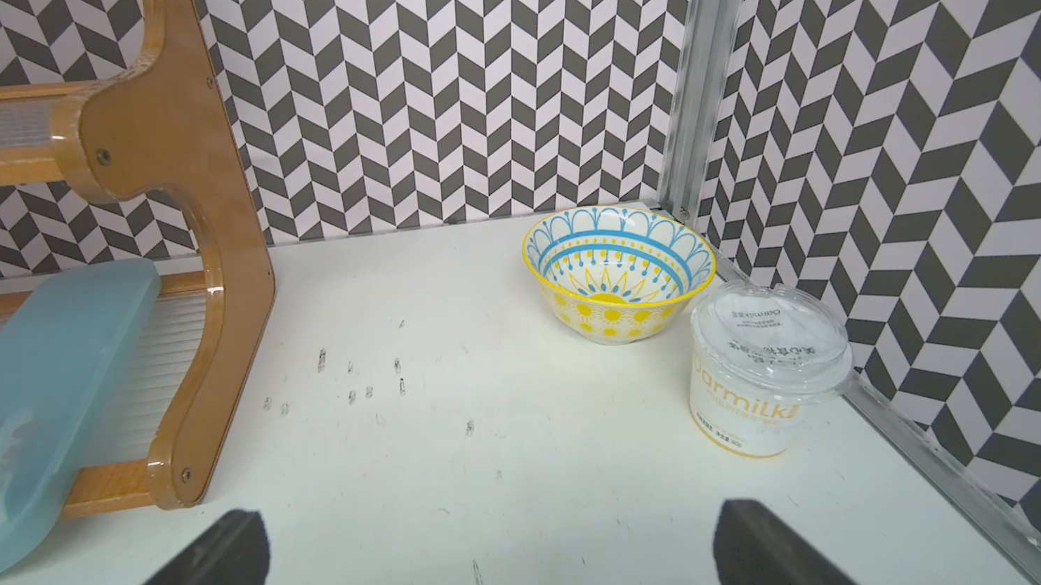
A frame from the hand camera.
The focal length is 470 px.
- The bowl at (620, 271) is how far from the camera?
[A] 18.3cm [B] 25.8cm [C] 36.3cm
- [C] 36.3cm
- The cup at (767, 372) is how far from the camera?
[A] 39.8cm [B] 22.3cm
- [B] 22.3cm
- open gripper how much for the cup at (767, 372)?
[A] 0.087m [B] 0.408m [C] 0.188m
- [A] 0.087m
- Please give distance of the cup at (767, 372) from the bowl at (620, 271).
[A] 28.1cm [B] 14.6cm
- [B] 14.6cm
